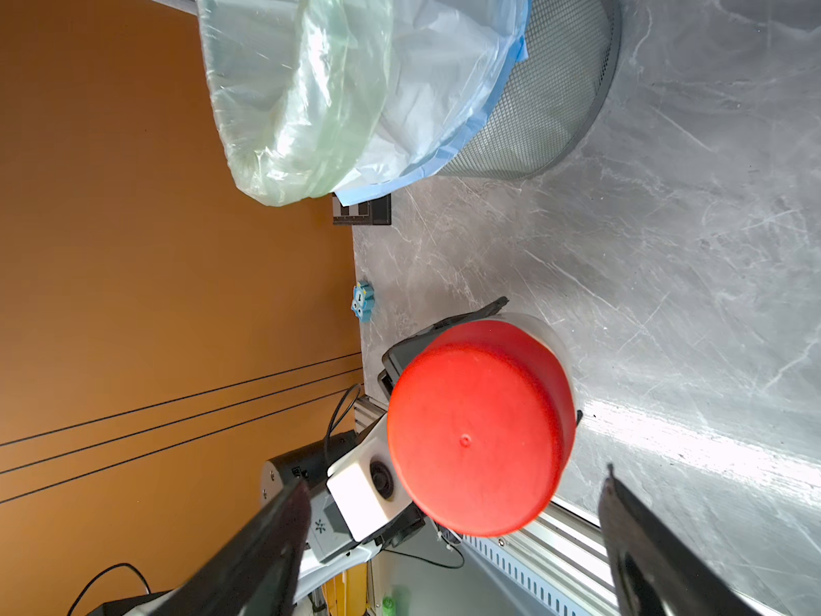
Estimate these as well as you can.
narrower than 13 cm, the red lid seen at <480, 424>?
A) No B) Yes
B

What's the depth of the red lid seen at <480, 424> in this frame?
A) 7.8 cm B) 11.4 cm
B

